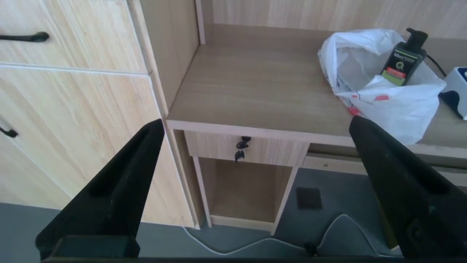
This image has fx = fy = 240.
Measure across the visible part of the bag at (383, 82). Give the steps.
Real span ≈ 28.1 cm
Edges: (335, 32), (427, 127)
Span in pixels = √((427 - 335)² + (127 - 32)²) = 132 px
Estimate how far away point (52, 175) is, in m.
0.780
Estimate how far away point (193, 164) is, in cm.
75.0
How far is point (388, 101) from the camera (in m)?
0.463
